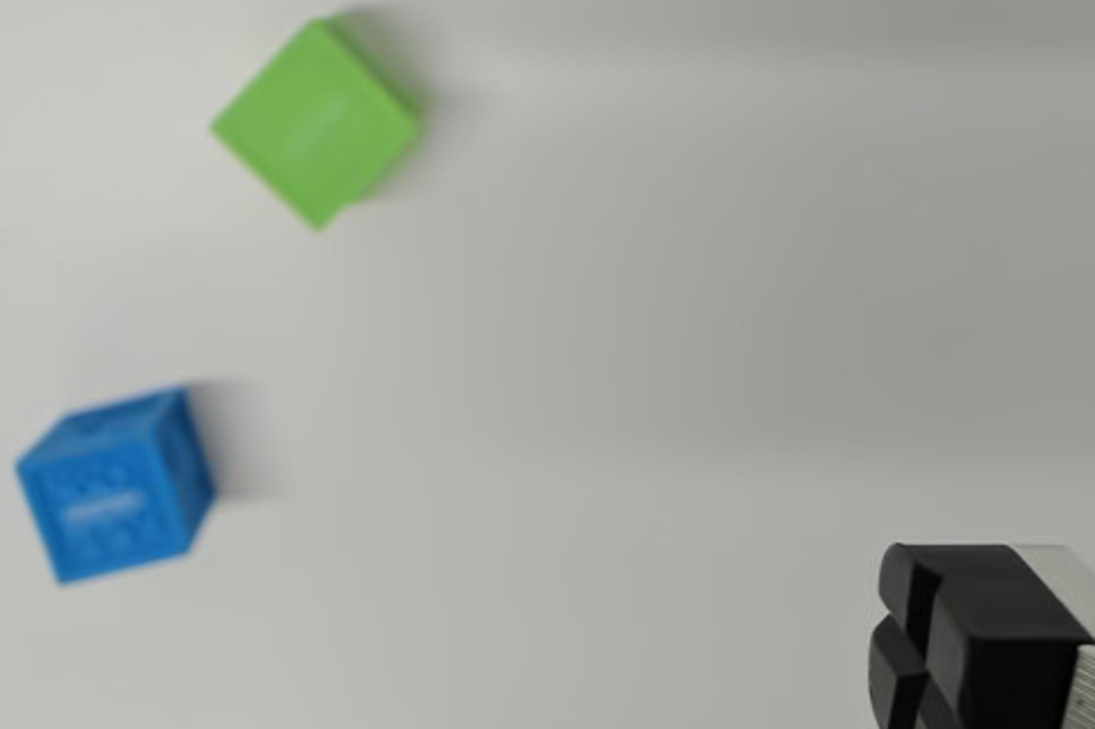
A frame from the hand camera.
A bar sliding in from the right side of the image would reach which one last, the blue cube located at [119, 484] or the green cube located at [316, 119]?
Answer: The blue cube.
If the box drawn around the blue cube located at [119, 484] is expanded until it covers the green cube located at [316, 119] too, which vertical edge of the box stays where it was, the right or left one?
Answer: Left.
